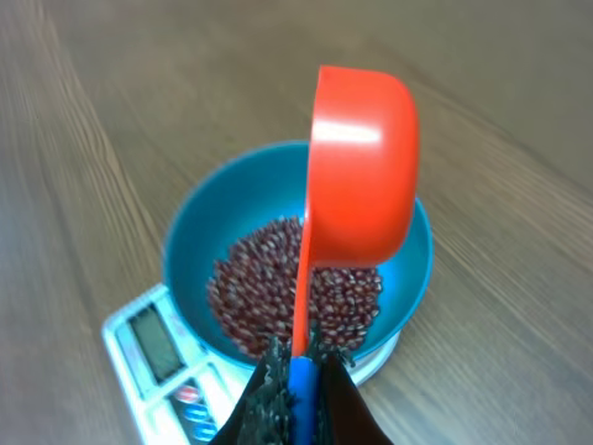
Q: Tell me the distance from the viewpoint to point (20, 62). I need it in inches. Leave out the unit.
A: 23.5
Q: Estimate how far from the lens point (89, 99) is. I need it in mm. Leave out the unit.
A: 527
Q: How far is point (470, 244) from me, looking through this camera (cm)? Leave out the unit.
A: 35.5
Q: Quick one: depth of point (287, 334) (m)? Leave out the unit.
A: 0.270
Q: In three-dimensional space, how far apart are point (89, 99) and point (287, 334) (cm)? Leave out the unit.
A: 43.5
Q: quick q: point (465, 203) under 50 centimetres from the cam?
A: Yes.
